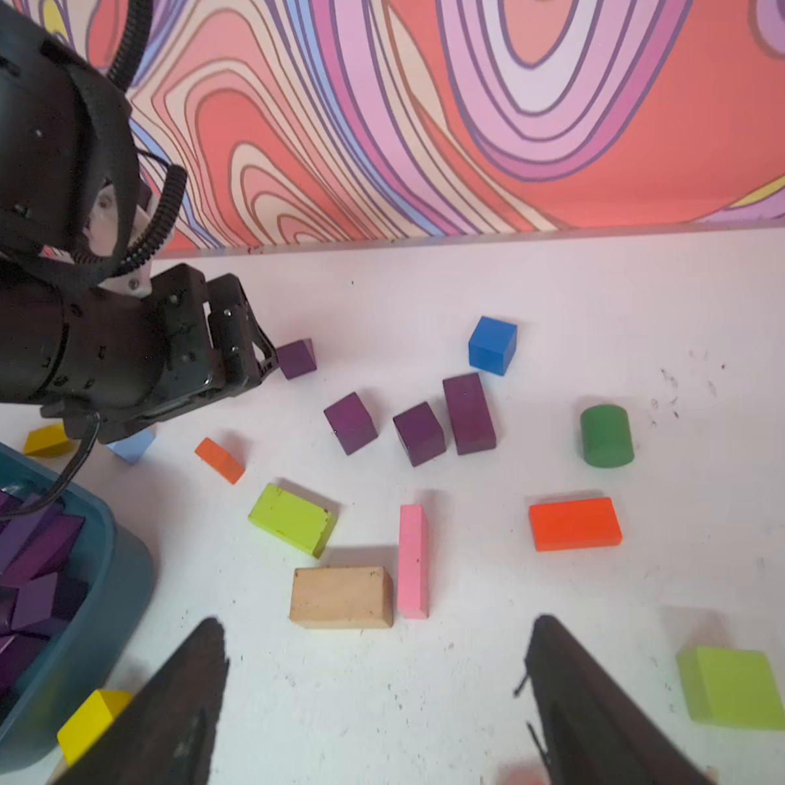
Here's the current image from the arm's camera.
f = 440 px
Prompt: Relative to where the hand is now, is the blue cube at pixel (494, 339) left or right?
Response: Right

Prompt: Relative to where the hand is now, is the yellow cube at pixel (106, 698) left or right?
Response: Left

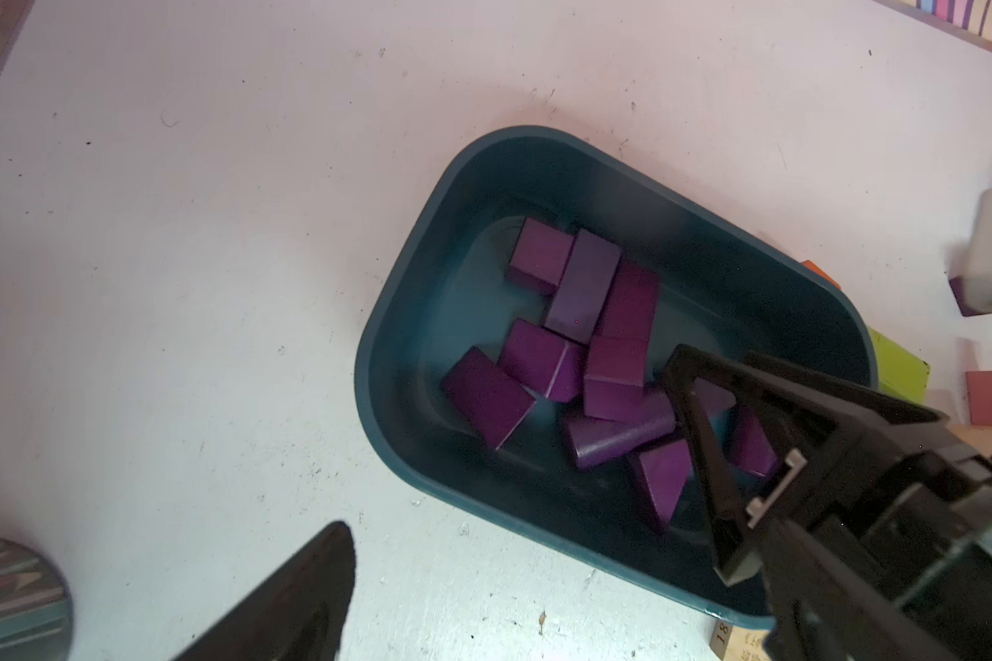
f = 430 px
Prompt: Relative to where the hand is now, is the teal storage bin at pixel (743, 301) left or right?
Response: Right

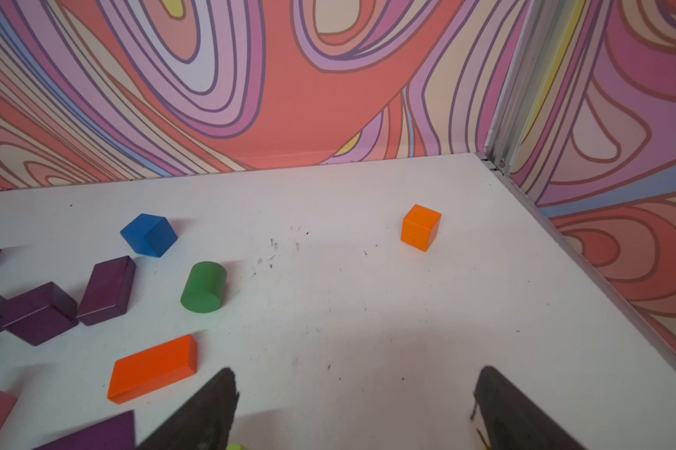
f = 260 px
Prompt: Relative to where the hand is now, is the purple block at pixel (104, 304) left or right?
Response: Left

